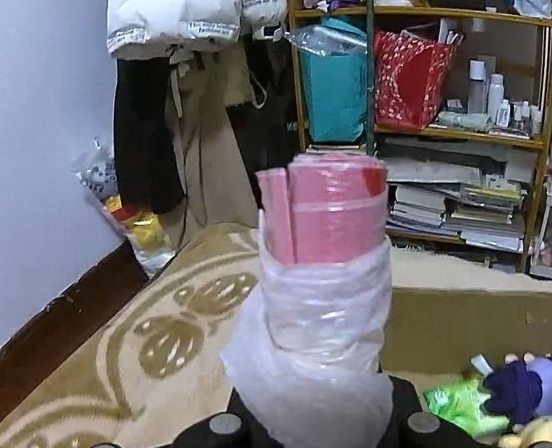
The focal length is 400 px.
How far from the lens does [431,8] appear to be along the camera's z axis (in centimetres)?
83.5

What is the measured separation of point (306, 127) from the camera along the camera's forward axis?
112.1 centimetres

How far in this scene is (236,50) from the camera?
1060mm

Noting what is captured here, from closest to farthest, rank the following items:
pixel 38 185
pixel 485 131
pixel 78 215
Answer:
pixel 485 131, pixel 38 185, pixel 78 215

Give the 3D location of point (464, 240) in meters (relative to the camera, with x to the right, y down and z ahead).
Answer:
(0.539, 0.044, 1.071)

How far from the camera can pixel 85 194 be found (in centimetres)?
116.6

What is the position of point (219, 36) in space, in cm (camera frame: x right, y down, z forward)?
(-12.9, -39.9, 79.1)

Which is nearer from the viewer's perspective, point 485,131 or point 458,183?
point 485,131

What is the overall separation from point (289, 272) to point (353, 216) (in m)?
0.015

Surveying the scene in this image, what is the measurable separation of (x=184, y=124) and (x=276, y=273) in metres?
1.067

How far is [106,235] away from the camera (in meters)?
1.270

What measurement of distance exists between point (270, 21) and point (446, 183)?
643 mm

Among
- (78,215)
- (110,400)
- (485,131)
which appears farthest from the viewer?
(78,215)

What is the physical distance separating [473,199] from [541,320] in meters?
0.836

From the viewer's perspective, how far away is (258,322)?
8.0 cm

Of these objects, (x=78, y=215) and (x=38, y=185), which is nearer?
(x=38, y=185)

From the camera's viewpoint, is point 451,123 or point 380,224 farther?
point 451,123

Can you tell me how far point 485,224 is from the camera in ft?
3.472

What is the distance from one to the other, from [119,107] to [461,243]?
103.7cm

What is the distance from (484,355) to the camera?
31.6cm

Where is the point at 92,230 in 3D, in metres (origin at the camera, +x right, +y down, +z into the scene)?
(-0.597, 0.016, 1.218)

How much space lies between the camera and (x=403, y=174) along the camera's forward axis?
1.091 metres

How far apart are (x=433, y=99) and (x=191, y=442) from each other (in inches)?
41.15
